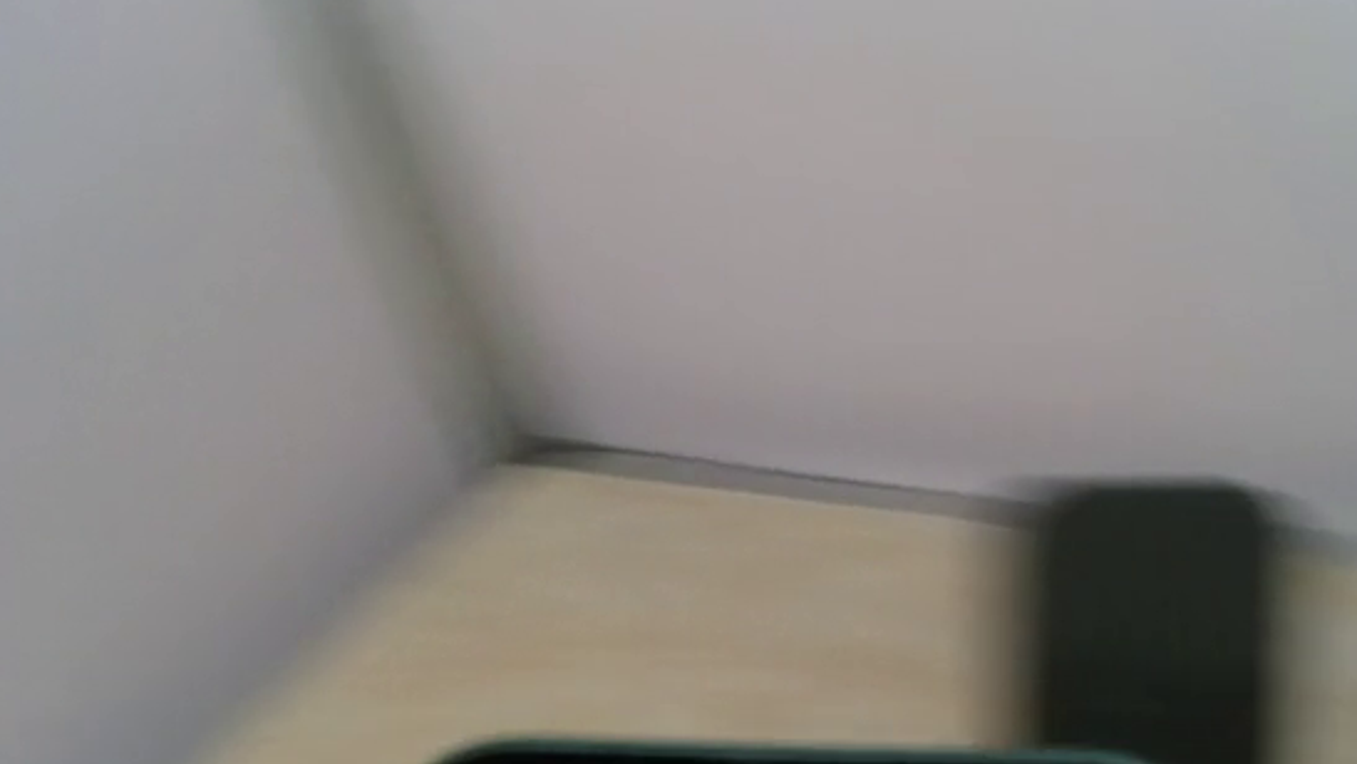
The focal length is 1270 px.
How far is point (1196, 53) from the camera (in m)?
0.37
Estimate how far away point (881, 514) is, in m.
0.52
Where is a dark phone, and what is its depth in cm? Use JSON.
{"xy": [1147, 604], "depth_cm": 26.0}
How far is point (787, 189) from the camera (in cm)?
48.6
